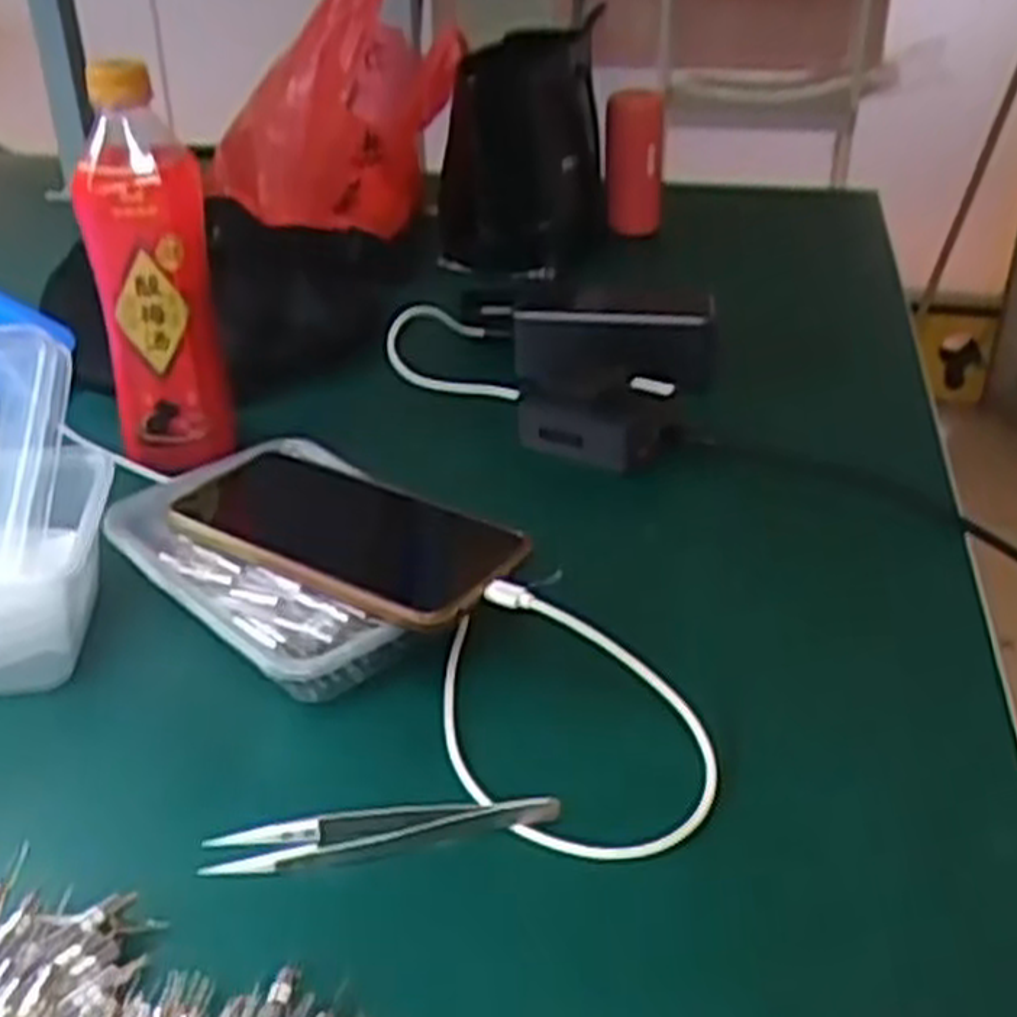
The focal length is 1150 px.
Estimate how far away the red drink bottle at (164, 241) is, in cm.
60.9
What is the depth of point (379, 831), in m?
0.402
